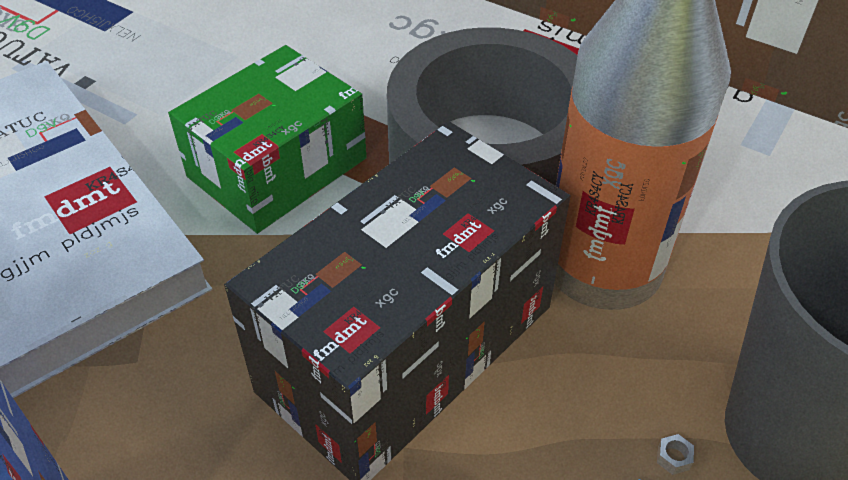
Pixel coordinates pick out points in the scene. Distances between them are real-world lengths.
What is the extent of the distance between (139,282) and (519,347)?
168 mm

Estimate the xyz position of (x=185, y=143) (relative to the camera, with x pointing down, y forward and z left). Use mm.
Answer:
(-48, 427, 117)

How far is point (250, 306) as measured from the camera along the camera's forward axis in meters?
0.304

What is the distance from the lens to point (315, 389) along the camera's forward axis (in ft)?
1.002

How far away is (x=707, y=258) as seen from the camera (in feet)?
1.365

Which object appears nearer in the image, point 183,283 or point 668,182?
point 668,182

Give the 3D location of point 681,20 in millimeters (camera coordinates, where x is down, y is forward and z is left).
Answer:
(-74, 294, -87)

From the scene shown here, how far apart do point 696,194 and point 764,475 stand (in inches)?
6.28

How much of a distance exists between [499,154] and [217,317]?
0.484 feet

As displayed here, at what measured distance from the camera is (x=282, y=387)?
0.333 meters

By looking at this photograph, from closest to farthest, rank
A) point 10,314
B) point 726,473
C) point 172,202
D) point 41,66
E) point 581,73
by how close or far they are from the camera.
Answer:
point 581,73 < point 726,473 < point 10,314 < point 172,202 < point 41,66

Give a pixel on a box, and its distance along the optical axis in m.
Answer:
[270, 136], 0.408 m

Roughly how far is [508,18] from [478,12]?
20 mm

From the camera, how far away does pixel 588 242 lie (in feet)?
1.208

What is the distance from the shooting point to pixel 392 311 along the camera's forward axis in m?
0.302

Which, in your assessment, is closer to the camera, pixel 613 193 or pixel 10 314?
pixel 613 193

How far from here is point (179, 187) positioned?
1.475ft

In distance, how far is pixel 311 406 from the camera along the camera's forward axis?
0.320m
